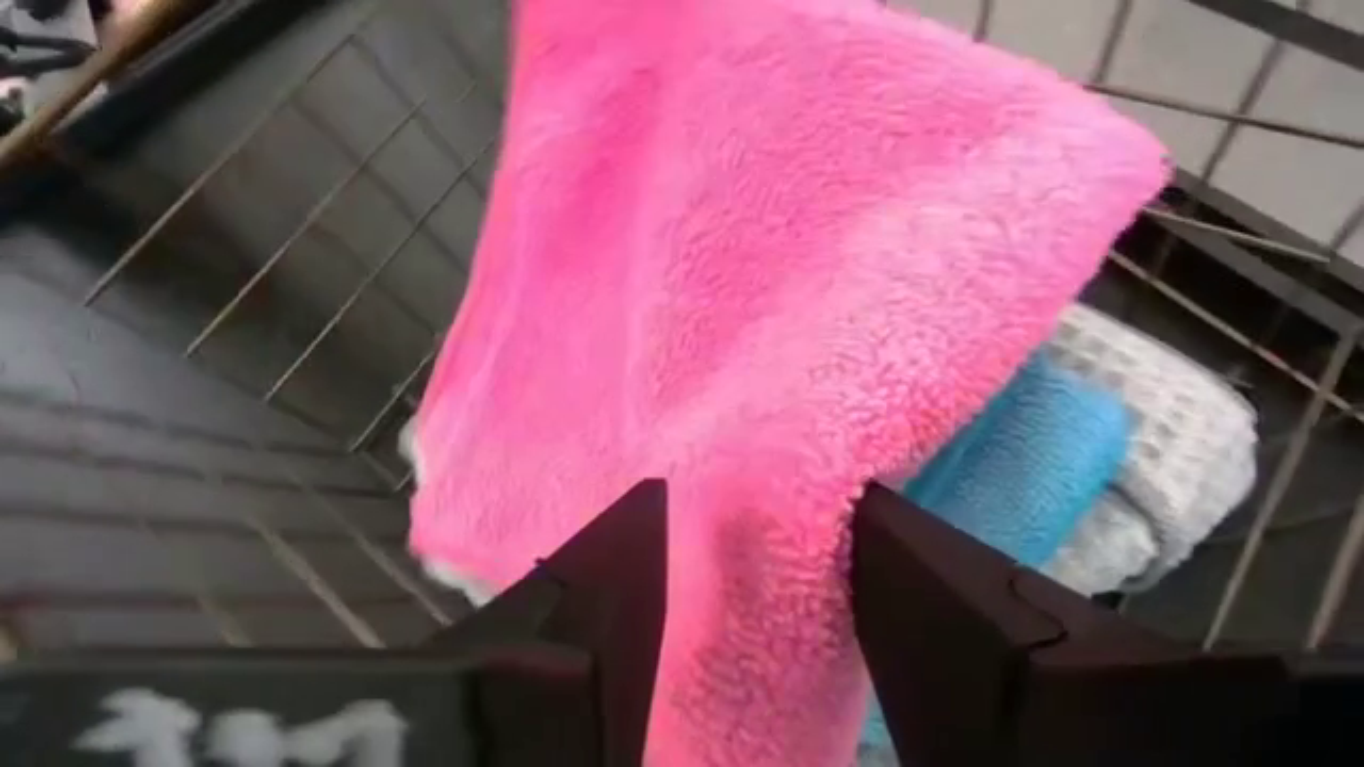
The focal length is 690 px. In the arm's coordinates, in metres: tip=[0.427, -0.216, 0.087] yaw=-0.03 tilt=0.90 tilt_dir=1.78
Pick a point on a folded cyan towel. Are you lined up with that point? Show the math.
Folded cyan towel: at (1024, 474)
Going straight down, the gripper lands at: (750, 505)
Offset right in the picture ≈ 0.048 m
Offset up in the picture ≈ 0.012 m
Picture right, in the arm's axes = (cos(yaw), sin(yaw)) = (cos(-0.03), sin(-0.03)) = (1.000, -0.030)
Picture up, in the arm's axes = (-sin(yaw), cos(yaw)) = (0.030, 1.000)
Move = offset right × picture right + offset up × picture up = 0.048 × (1.000, -0.030) + 0.012 × (0.030, 1.000) = (0.048, 0.011) m
Target = tip + move = (0.427, -0.216) + (0.048, 0.011) = (0.475, -0.205) m
Length of the move = √(0.048² + 0.011²) = 0.049 m
Lined up (within 0.02 m)? 0.049 ≥ 0.02, so no
